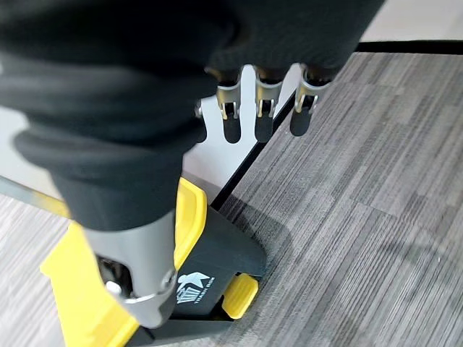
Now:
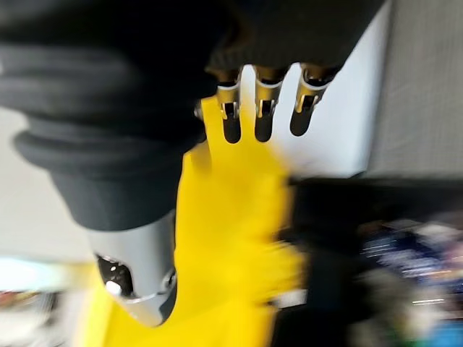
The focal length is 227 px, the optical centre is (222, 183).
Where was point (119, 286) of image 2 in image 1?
on the gripper
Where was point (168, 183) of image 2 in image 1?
on the gripper
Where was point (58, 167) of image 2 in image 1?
on the gripper
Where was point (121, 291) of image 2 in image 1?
on the gripper
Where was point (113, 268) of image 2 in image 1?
on the gripper
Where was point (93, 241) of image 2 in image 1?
on the gripper
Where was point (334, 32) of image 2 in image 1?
on the gripper
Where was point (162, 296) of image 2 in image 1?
on the gripper
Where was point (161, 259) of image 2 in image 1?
on the gripper
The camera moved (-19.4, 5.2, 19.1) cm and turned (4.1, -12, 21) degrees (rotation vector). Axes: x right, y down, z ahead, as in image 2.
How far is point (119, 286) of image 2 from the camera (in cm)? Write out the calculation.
Same point in image 1: it moves with the camera, so can't triangulate
Estimated depth ≈ 6.6 cm
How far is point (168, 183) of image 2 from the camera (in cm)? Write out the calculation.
Same point in image 1: it moves with the camera, so can't triangulate
Estimated depth ≈ 6.6 cm
